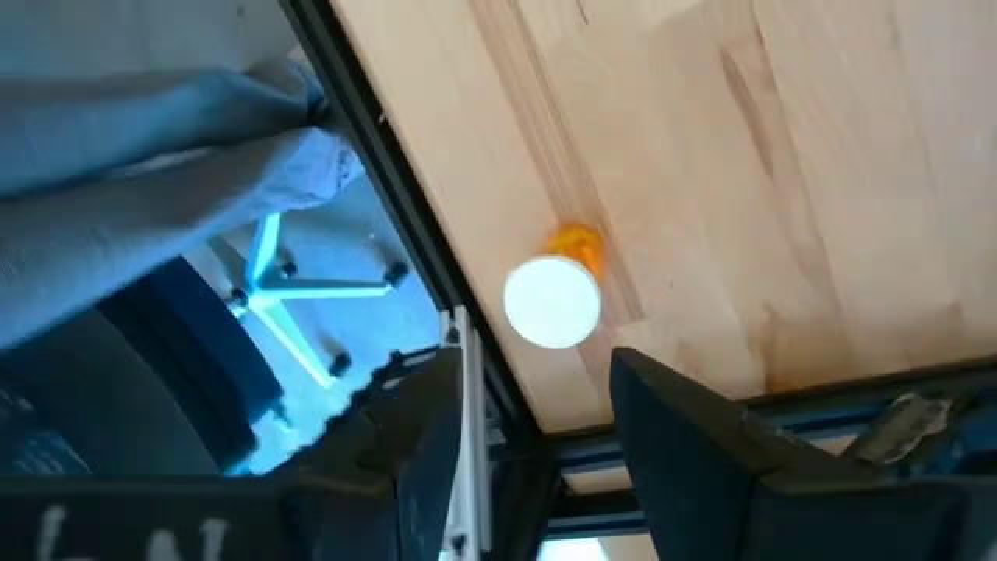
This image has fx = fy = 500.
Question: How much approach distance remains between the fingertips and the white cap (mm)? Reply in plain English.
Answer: 113 millimetres in the pointing direction.

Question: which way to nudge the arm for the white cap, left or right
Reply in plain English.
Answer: Right, no doubt.

